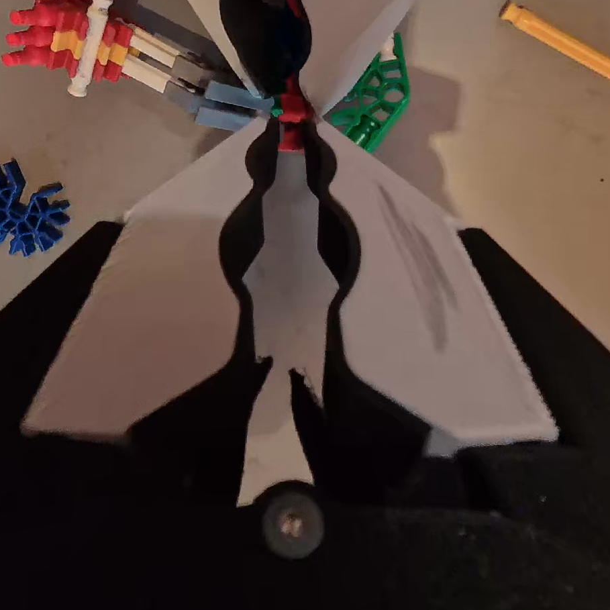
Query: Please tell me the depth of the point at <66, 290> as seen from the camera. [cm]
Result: 8.3 centimetres
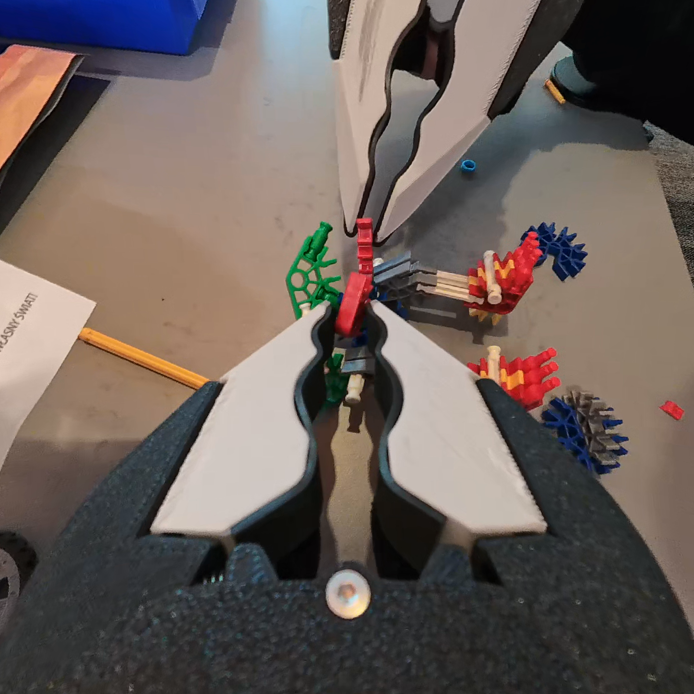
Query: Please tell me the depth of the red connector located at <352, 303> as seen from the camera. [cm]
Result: 14.3 centimetres
